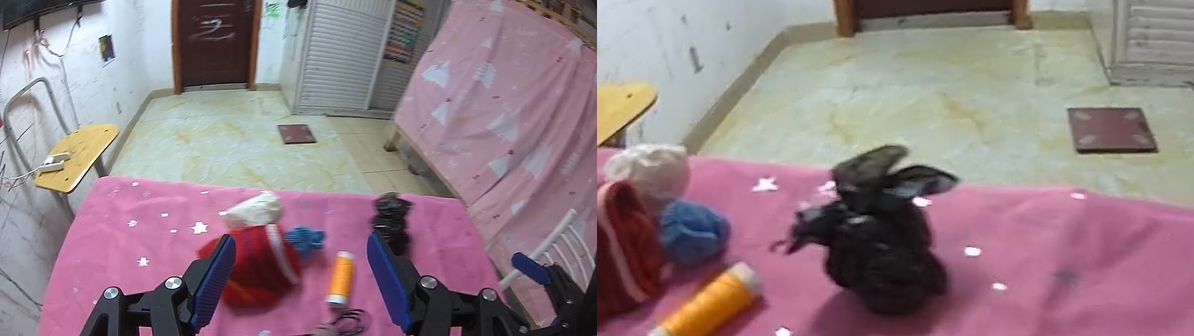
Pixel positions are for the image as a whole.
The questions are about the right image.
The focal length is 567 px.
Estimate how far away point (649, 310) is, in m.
0.24
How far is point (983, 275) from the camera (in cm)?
24.4
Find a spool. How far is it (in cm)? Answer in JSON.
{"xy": [702, 319], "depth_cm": 22.4}
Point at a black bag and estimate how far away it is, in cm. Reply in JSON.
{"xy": [877, 239], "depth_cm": 22.7}
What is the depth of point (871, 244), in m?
0.23
